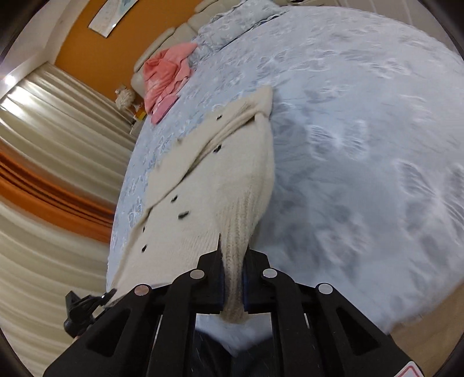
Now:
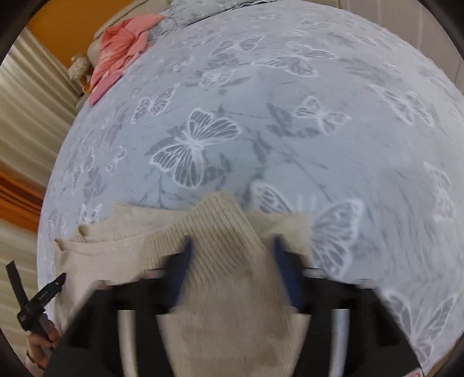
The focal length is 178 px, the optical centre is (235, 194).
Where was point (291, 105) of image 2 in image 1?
[317, 88]
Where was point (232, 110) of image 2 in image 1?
[285, 98]
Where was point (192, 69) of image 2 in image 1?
[247, 80]
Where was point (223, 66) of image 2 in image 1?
[270, 75]
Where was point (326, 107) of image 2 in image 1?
[337, 84]
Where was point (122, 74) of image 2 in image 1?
[177, 96]
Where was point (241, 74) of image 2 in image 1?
[284, 78]
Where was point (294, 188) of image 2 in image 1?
[328, 123]
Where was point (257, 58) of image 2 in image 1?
[290, 66]
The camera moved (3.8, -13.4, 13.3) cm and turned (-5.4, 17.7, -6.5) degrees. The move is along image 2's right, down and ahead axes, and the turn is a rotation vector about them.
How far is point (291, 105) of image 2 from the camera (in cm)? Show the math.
Same point in image 1: (317, 88)
Lens distortion: too large to triangulate
Estimated depth ≈ 20.8 cm
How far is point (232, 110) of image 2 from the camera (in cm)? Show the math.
Same point in image 1: (285, 98)
Lens distortion: too large to triangulate
Estimated depth ≈ 23.5 cm
